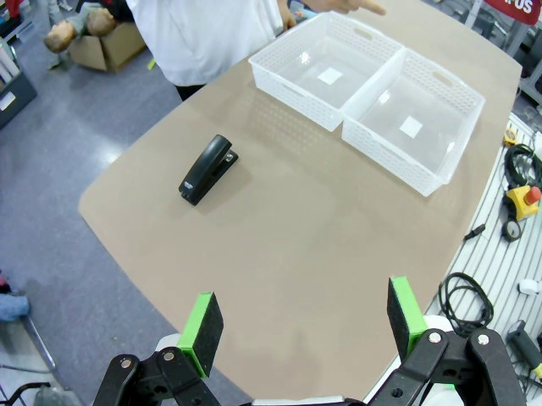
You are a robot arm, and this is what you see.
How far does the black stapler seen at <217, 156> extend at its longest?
4.6 inches

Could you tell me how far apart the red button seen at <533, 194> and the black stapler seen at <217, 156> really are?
29.0 inches

